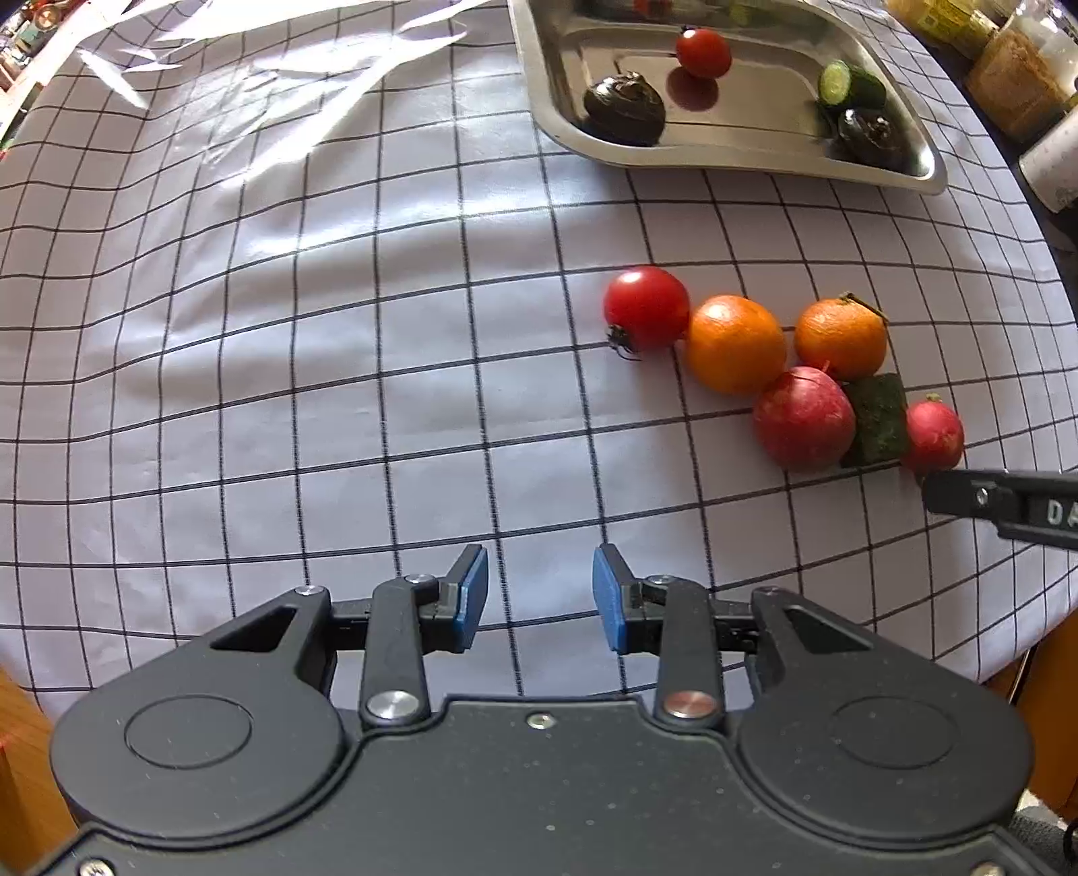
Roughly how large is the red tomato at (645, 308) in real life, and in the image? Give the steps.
Real span ≈ 3.3 cm
Opposite edges: (634, 269), (657, 350)
Span in the image = √((657 - 634)² + (350 - 269)²) = 84 px
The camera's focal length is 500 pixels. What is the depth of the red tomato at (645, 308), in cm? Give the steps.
Depth = focal length × real span / span in the image = 500 × 3.3 / 84 = 19.6 cm
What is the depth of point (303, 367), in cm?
20.2
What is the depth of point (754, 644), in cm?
8.9
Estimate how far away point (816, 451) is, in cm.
17.0
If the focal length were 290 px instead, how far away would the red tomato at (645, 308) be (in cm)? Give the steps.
Depth = focal length × real span / span in the image = 290 × 3.3 / 84 = 11.4 cm
